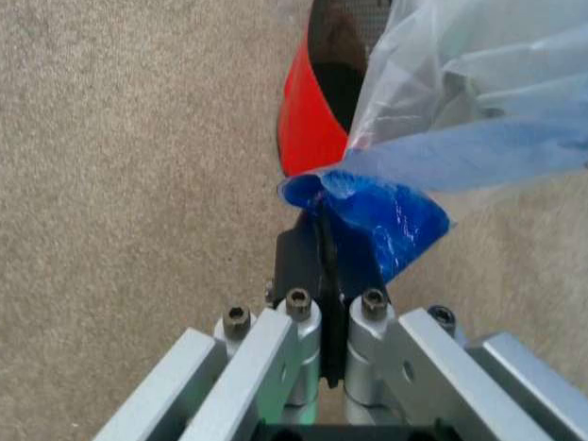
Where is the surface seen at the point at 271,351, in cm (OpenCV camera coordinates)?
(-0.5, 2.3, 7.1)

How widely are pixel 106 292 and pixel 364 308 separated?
32.4 centimetres

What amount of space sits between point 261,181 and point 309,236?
0.922 feet

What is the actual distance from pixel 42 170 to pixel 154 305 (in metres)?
0.164

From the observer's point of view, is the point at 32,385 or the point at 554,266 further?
the point at 554,266

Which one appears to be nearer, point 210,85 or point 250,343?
point 250,343

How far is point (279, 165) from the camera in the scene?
40.6cm

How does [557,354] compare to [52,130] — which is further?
[557,354]

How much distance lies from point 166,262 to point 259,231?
0.110 m

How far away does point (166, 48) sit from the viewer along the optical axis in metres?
0.393

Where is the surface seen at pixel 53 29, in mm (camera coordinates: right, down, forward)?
(-286, -170, 360)

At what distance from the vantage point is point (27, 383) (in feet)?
0.948

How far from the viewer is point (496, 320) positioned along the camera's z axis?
1.447 feet

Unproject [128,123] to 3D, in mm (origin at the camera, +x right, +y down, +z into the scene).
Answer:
(-197, -87, 363)

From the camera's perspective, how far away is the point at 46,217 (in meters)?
0.321

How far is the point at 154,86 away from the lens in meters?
0.379

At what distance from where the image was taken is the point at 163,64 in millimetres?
388

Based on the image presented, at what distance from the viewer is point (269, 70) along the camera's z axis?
0.431 meters

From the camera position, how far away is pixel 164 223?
1.163 feet

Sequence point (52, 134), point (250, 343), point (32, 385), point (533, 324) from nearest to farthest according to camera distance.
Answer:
point (250, 343) < point (32, 385) < point (52, 134) < point (533, 324)

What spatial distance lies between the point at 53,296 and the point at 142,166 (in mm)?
136

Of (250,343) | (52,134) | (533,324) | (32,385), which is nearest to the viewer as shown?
(250,343)

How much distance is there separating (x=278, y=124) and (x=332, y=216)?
0.945ft
